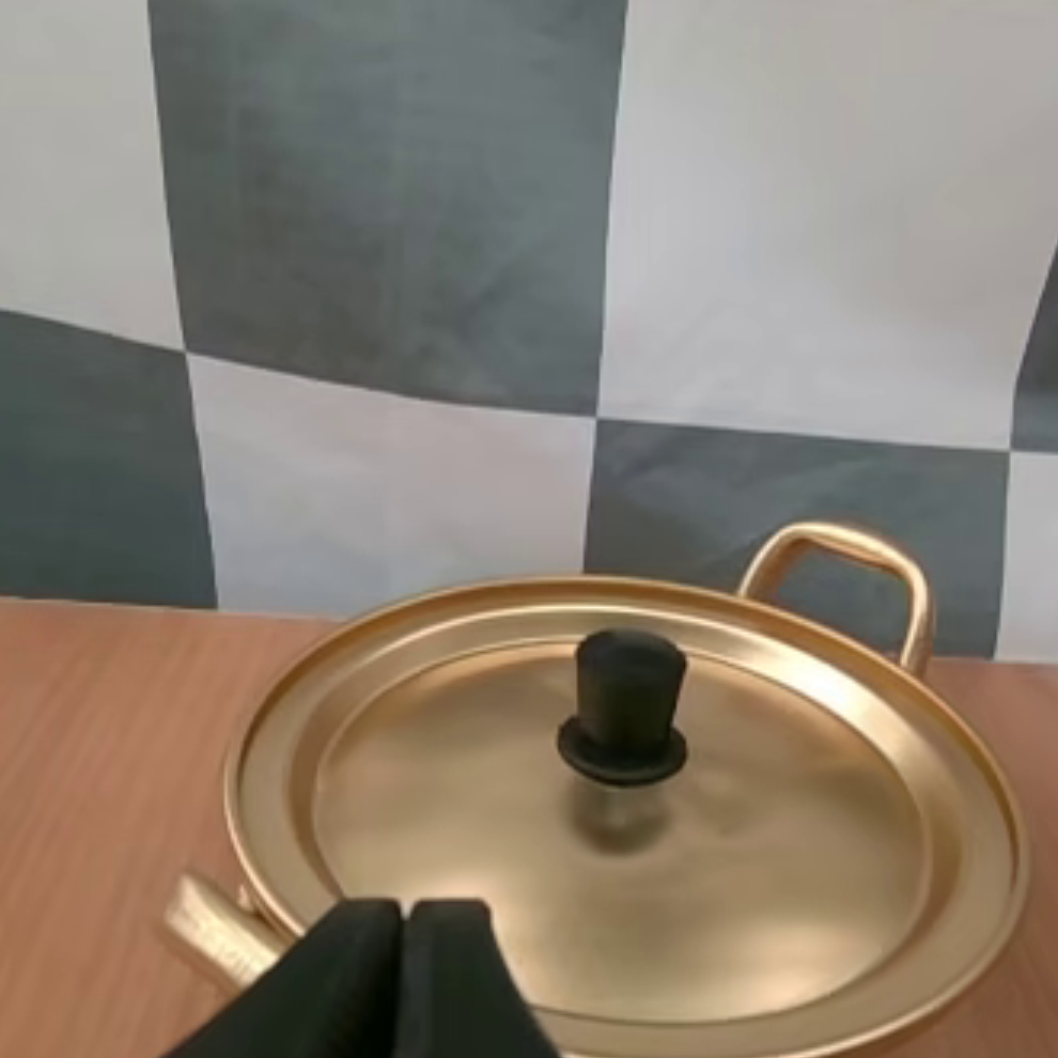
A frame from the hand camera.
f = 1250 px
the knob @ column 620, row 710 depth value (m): 0.26
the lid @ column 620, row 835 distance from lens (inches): 10
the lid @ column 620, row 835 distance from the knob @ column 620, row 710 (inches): 1
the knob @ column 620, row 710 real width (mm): 21
